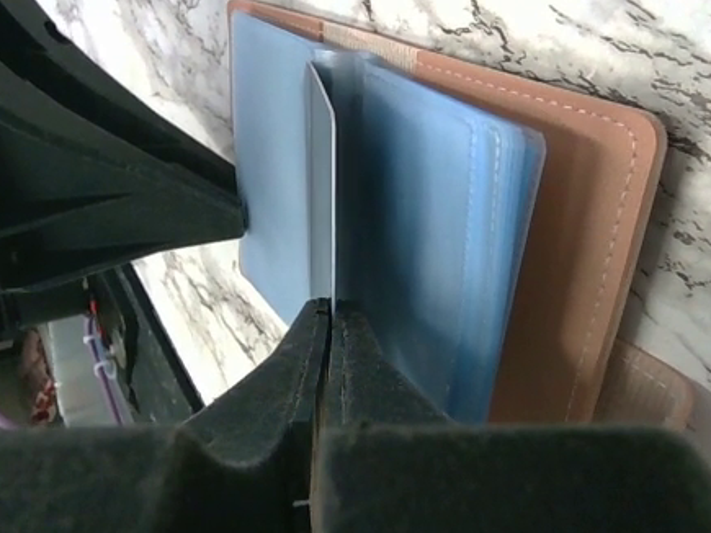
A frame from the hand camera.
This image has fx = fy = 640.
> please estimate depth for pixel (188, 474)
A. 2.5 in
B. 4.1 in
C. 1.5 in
C
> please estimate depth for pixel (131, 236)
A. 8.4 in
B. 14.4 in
A
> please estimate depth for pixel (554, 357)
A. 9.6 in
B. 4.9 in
B
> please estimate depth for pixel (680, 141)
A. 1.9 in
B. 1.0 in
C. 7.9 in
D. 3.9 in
D
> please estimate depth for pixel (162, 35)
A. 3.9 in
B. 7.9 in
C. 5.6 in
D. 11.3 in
D
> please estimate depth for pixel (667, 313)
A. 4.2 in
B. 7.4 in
A
